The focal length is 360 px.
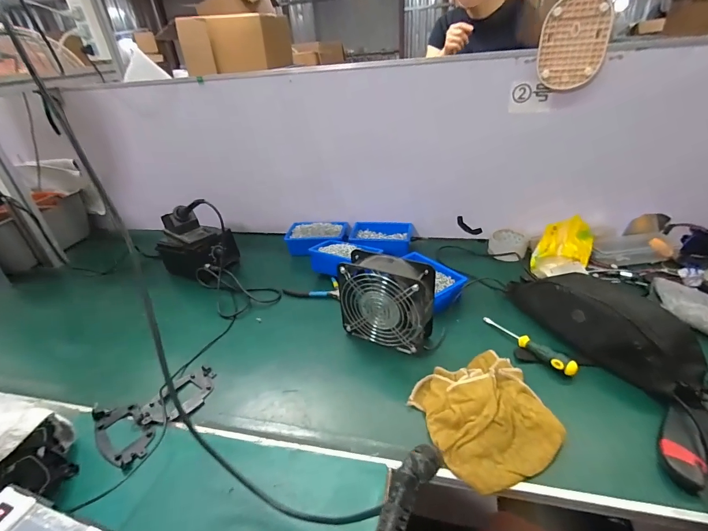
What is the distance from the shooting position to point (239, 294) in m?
0.78

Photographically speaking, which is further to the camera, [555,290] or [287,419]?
[555,290]

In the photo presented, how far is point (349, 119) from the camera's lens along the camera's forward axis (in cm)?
88.8

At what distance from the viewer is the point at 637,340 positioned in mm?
501

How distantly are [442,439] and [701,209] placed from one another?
89.2cm

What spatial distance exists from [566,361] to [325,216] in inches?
25.54

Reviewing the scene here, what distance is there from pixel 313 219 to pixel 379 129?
287 millimetres

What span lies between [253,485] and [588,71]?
87.0cm

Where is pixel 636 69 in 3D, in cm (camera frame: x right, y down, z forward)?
(67.1, -46.5, 84.4)

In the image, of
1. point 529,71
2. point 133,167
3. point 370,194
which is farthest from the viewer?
point 133,167

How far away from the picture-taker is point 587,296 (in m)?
0.55

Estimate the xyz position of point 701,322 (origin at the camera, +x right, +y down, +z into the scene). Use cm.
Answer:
(56.3, 9.2, 57.6)

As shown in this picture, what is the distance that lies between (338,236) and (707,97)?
0.85m

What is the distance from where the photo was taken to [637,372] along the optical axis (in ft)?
1.65

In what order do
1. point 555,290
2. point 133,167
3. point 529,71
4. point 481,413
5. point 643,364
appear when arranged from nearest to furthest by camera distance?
point 481,413
point 643,364
point 555,290
point 529,71
point 133,167

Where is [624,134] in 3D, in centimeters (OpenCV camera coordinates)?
(70.2, -34.1, 92.3)

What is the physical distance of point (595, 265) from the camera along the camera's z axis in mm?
764

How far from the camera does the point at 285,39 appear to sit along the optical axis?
2.42m

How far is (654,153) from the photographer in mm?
884

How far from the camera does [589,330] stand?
1.807 feet

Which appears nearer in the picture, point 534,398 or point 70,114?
point 534,398

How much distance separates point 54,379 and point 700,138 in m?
1.42

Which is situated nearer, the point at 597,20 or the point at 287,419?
the point at 287,419
